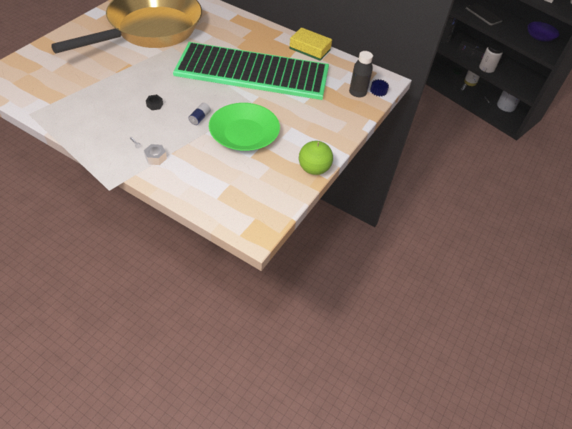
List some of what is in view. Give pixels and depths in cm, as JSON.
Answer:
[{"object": "bottle", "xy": [361, 75], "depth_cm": 116.2}, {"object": "nut", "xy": [154, 151], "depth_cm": 104.1}, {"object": "pan", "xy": [144, 23], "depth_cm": 133.3}, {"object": "battery", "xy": [199, 114], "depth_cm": 109.8}]

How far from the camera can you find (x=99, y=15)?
53.16 inches

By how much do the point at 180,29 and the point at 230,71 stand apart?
0.235 m

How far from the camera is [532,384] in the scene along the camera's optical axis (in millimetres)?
1545

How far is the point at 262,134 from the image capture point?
1.100 m

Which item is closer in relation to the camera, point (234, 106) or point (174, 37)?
point (234, 106)

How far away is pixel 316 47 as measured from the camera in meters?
1.271

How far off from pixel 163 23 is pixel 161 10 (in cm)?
6.7

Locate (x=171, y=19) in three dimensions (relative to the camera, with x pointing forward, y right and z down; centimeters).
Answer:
(135.4, -30.5, -51.8)

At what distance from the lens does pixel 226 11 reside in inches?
55.31

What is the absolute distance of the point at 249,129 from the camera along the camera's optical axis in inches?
43.64

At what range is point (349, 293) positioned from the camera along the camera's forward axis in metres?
1.699

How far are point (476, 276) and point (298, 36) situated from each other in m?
1.039

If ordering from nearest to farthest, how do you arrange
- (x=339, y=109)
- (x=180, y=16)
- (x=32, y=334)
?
(x=339, y=109) → (x=180, y=16) → (x=32, y=334)

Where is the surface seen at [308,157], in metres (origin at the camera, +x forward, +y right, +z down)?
(0.997, 0.044, -0.111)

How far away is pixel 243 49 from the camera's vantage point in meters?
1.299

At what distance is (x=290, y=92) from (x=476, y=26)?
1300 millimetres

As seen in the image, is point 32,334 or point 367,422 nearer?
point 367,422
